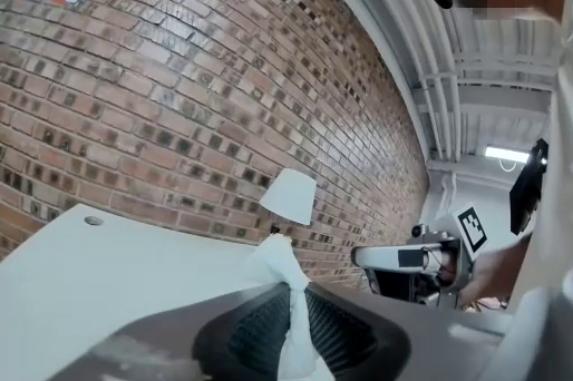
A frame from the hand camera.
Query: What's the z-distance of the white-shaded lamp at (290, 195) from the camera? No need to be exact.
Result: 59 cm
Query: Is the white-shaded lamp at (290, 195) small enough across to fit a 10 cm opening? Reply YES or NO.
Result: NO
